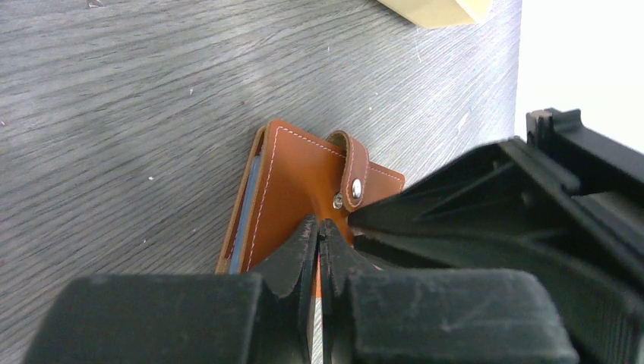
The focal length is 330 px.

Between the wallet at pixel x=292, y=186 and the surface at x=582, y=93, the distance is 58.9 cm.
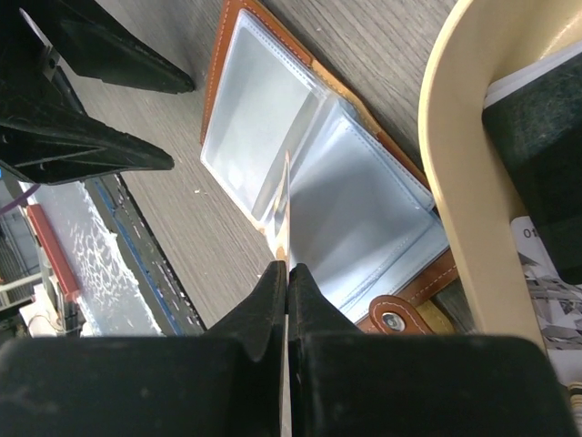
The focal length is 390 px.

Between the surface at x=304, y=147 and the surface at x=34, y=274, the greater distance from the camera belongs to the surface at x=34, y=274.
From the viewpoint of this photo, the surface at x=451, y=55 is 8.7 cm away.
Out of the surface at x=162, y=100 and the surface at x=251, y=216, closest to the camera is the surface at x=251, y=216.
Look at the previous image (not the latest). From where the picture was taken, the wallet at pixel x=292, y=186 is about 13.9 cm away.
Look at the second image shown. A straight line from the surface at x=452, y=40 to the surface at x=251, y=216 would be 15.0 cm long.
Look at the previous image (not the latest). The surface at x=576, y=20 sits 47.5 cm from the camera.
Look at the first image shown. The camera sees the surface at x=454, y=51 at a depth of 30.0 cm.
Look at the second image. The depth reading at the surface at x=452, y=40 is 8.4 cm.
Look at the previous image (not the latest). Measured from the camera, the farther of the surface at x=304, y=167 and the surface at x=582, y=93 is the surface at x=582, y=93.
